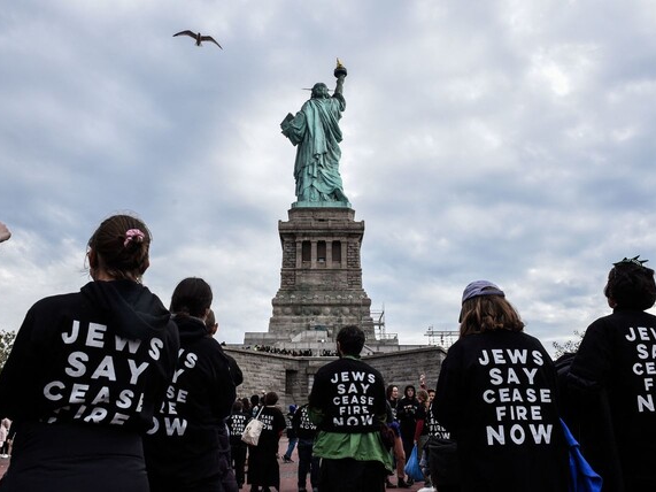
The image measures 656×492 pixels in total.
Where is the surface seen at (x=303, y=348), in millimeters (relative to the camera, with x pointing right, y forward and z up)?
(-1284, 34361, -5458)

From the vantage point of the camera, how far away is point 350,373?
5.59 metres

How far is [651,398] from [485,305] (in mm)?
1160

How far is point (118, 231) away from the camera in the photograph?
2.89m

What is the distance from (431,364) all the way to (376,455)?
72.1 ft

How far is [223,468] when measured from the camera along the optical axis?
184 inches

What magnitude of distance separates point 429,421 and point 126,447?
24.3 feet

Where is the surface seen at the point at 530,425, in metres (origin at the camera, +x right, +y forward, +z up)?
(1.14, 3.68, -1.02)

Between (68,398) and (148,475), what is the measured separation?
1483 mm

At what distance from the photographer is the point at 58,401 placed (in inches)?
100

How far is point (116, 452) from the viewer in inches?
103

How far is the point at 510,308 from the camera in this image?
3.95 meters

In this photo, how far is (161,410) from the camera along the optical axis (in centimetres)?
391

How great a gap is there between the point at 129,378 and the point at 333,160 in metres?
42.2

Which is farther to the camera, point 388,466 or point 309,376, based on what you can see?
point 309,376

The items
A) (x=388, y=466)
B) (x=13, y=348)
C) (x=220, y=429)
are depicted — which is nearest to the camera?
(x=13, y=348)

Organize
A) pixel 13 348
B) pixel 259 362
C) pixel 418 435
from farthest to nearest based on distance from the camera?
pixel 259 362 → pixel 418 435 → pixel 13 348

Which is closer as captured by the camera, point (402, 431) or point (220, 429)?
point (220, 429)

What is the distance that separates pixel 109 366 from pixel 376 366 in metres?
26.5

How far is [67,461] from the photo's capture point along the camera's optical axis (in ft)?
8.06

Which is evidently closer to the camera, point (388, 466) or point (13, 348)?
point (13, 348)

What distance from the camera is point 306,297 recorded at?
39.9m

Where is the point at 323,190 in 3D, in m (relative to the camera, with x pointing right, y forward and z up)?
(-0.31, 43.50, 3.75)
